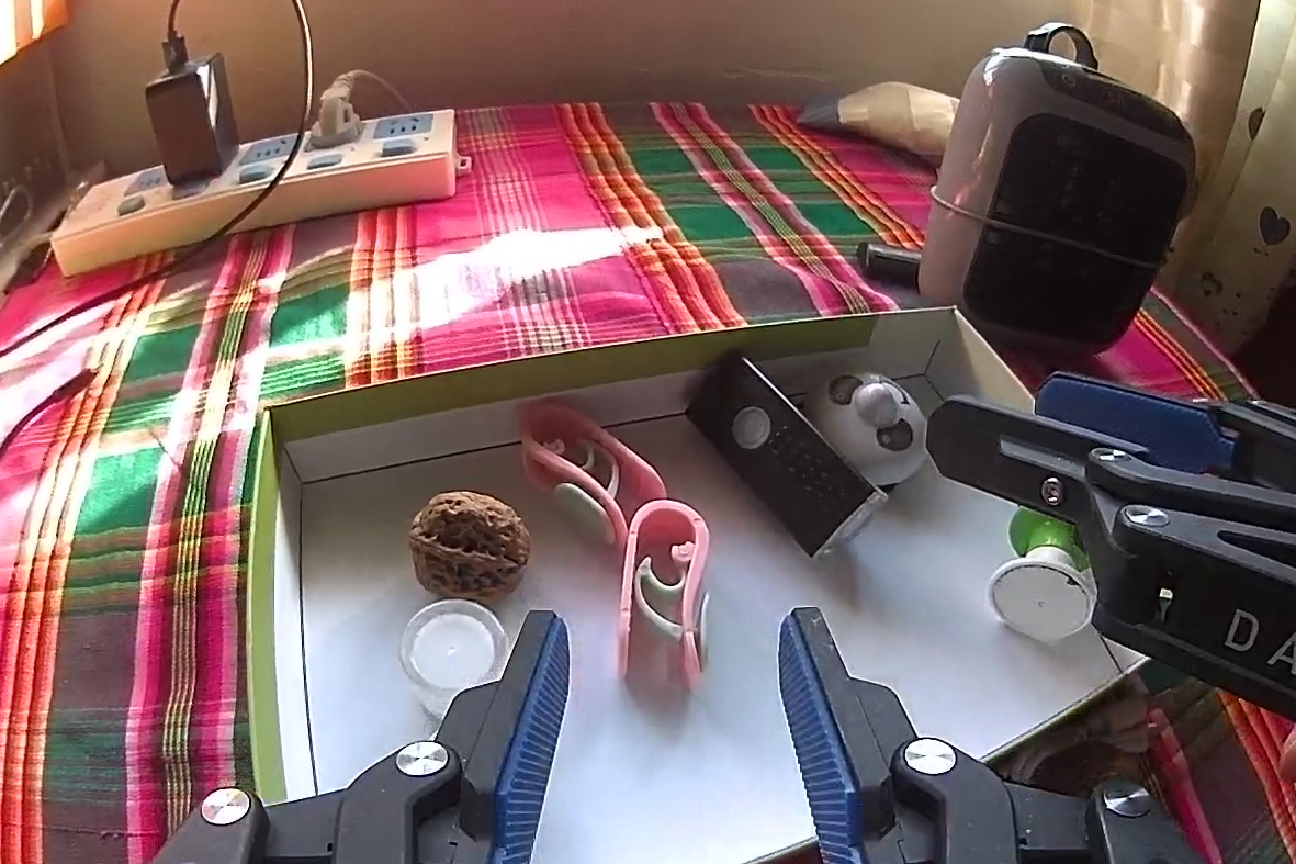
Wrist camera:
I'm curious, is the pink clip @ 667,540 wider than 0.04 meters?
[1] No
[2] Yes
[1] No
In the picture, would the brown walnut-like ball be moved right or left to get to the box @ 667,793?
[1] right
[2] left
[1] right
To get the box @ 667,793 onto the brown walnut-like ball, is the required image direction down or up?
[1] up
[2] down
[1] up
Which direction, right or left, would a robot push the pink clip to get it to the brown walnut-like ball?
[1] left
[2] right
[1] left
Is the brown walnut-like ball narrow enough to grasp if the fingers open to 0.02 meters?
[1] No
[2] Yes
[1] No
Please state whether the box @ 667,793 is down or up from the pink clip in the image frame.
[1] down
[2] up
[1] down
